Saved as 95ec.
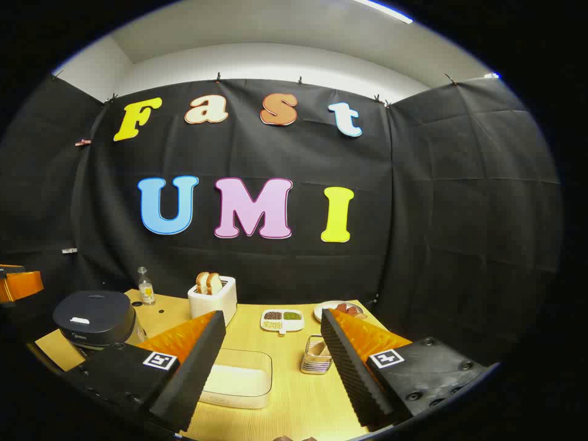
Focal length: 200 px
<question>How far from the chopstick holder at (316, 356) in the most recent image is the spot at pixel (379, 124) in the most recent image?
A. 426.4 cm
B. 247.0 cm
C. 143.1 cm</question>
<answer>C</answer>
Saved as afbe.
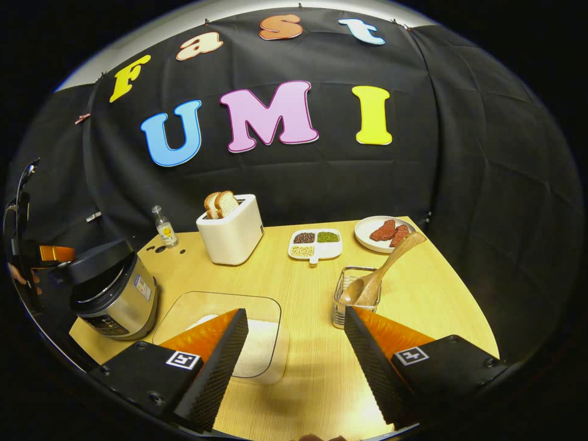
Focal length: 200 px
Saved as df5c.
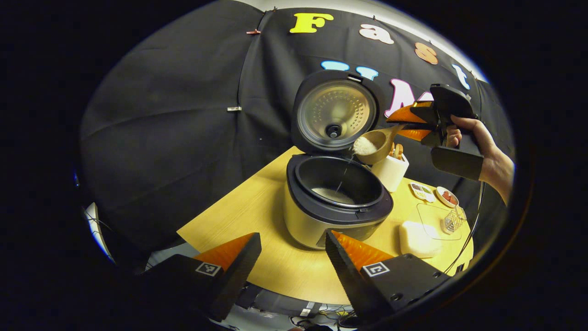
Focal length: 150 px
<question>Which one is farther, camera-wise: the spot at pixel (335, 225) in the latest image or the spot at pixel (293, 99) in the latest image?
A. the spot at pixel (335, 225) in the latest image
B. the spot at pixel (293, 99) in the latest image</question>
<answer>B</answer>
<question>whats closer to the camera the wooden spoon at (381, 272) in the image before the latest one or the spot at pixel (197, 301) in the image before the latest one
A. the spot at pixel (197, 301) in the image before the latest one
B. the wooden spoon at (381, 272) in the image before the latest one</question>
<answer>B</answer>
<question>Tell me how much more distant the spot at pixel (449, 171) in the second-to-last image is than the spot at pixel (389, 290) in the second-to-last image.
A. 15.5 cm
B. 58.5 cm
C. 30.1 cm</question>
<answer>C</answer>
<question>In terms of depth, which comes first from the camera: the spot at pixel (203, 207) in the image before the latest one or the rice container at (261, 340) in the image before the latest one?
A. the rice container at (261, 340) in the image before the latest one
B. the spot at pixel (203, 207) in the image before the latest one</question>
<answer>A</answer>
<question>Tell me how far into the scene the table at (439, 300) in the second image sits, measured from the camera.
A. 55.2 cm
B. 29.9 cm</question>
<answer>B</answer>
